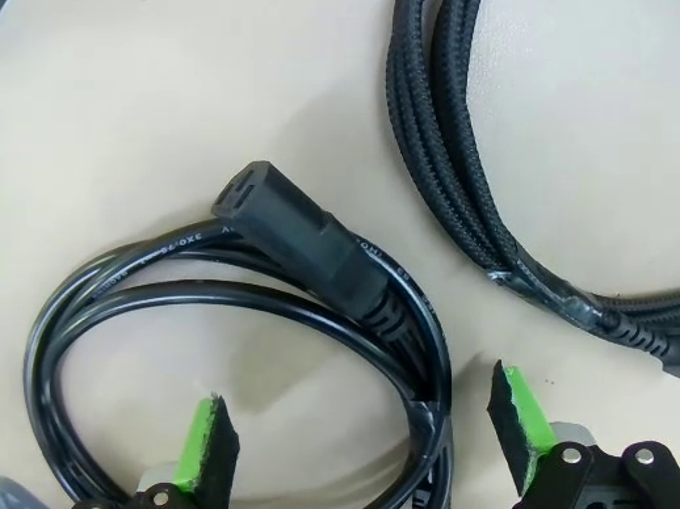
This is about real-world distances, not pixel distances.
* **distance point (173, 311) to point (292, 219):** 2.6 inches
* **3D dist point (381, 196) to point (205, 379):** 3.4 inches
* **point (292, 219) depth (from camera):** 4.0 inches
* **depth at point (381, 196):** 5.2 inches
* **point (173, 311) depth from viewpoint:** 5.8 inches
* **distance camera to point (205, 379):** 6.1 inches
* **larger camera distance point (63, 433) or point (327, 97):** Point (63, 433)
